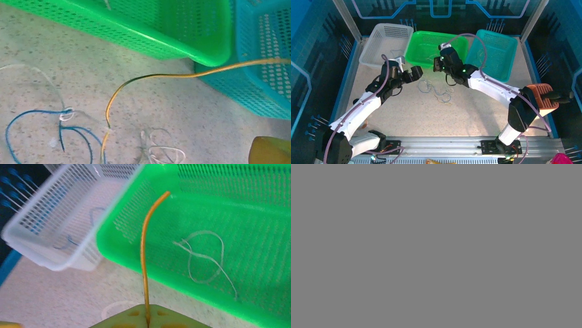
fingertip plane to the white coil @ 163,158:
17.8cm
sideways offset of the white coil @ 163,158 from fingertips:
right: 5.7cm
